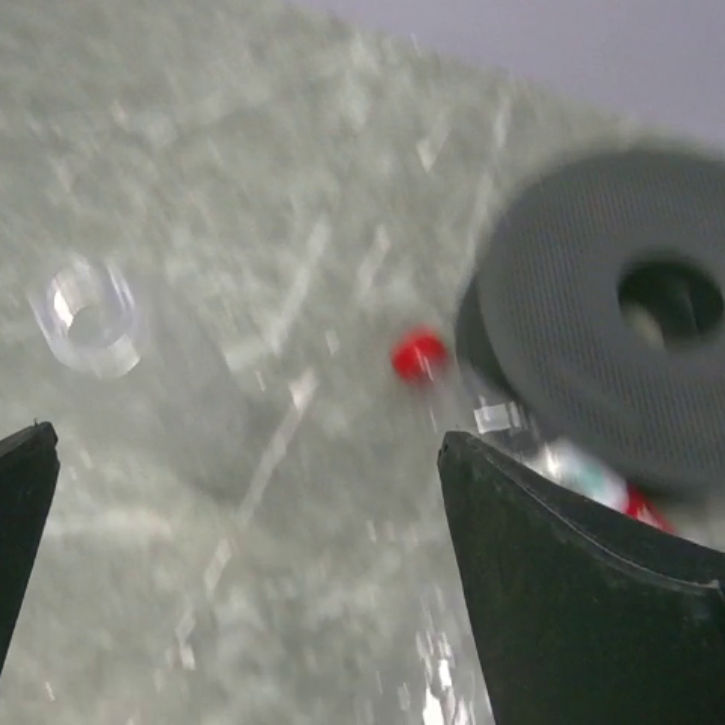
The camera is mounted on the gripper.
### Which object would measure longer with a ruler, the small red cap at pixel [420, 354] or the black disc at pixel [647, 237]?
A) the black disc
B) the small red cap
A)

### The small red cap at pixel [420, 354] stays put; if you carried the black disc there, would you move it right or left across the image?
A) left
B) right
A)

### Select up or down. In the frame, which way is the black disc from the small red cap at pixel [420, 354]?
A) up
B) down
A)

